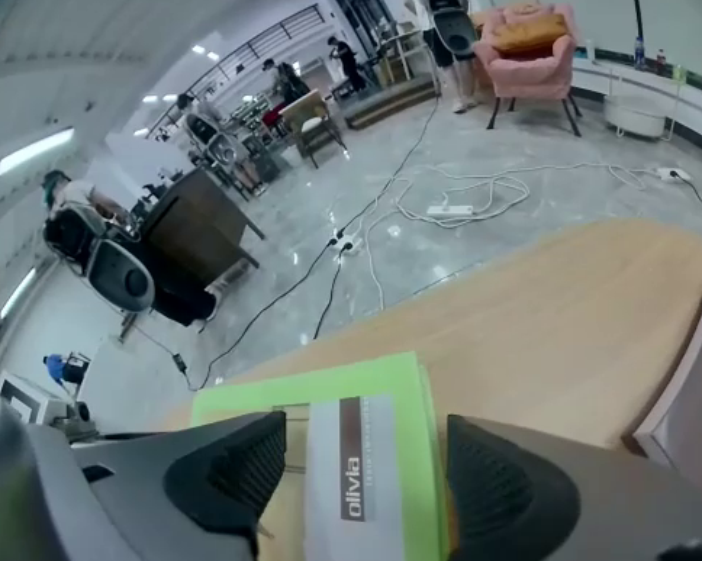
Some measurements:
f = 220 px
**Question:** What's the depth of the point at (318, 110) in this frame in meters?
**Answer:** Approximately 2.393m.

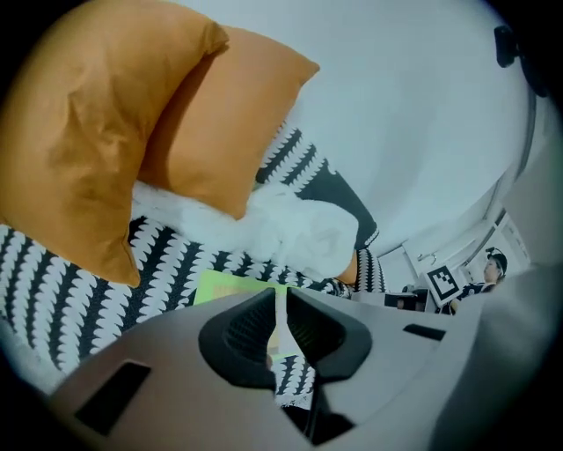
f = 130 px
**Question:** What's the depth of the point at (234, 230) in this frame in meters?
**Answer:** Approximately 0.270m.

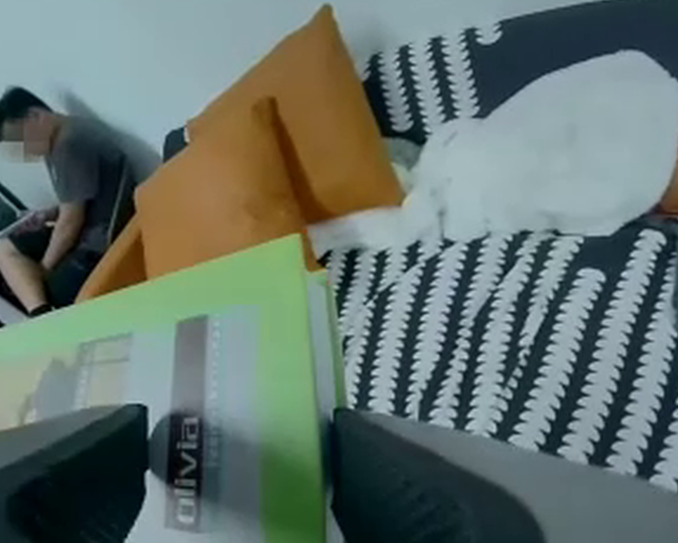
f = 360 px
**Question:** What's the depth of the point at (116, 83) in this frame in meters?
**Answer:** Approximately 0.925m.

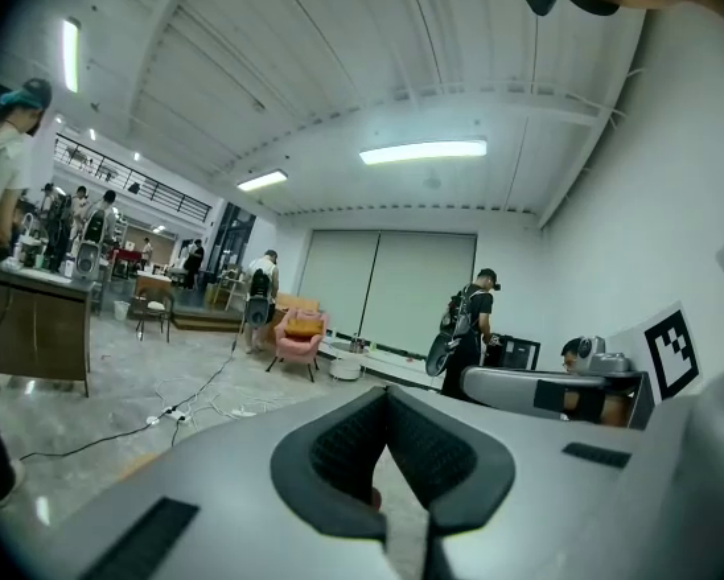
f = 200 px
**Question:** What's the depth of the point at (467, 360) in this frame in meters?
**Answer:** Approximately 1.715m.

